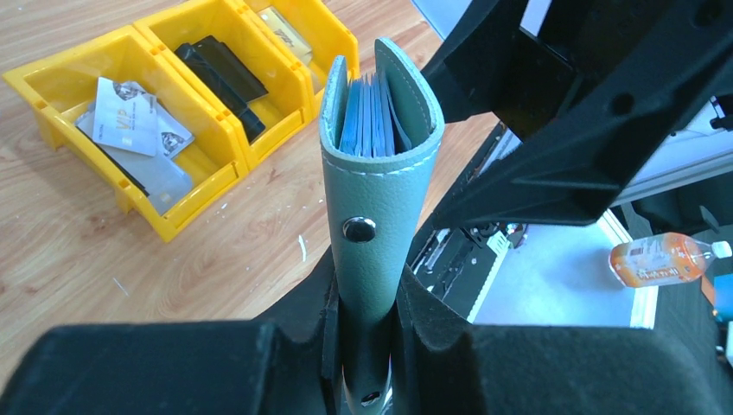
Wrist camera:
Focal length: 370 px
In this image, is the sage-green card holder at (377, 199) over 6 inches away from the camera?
no
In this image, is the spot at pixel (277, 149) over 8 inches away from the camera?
yes
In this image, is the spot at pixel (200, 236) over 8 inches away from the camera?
yes
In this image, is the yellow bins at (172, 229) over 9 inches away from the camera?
yes
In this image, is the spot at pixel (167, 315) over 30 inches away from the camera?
no
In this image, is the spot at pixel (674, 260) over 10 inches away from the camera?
yes
